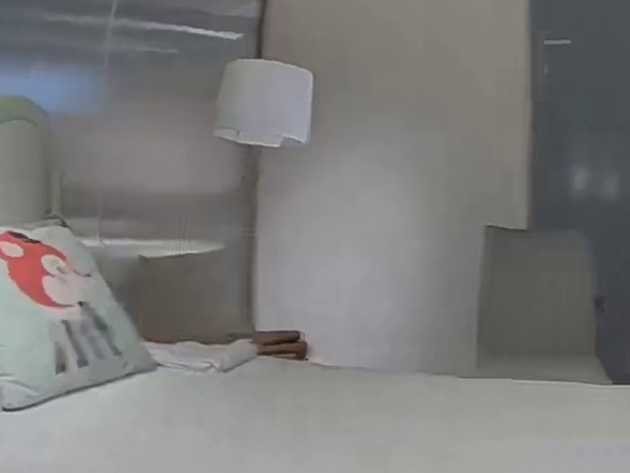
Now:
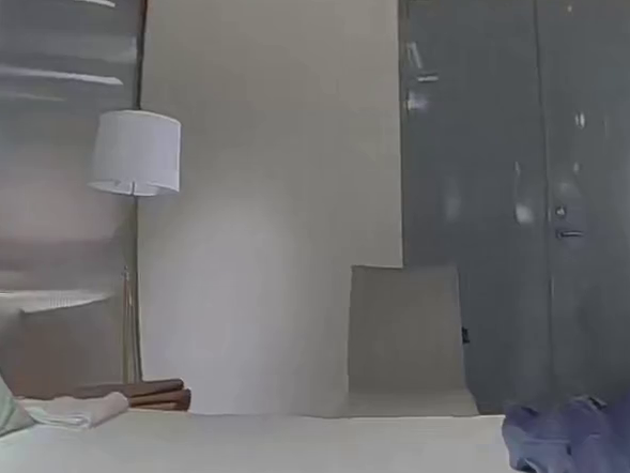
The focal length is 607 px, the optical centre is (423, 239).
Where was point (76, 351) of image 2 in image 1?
[196, 298]
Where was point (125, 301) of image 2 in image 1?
[242, 253]
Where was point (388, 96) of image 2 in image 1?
[517, 59]
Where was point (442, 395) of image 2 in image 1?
[572, 362]
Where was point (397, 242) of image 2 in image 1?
[522, 206]
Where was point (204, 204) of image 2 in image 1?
[329, 160]
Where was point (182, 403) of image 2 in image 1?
[302, 355]
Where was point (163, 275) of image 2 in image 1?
[280, 230]
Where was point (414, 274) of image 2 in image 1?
[546, 237]
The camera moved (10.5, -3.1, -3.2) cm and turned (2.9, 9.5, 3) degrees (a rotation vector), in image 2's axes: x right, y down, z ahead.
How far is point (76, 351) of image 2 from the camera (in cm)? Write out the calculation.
Same point in image 1: (196, 298)
Lens distortion: too large to triangulate
Depth ≈ 228.5 cm
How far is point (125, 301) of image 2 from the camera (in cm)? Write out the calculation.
Same point in image 1: (242, 253)
Lens distortion: too large to triangulate
Depth ≈ 274.0 cm
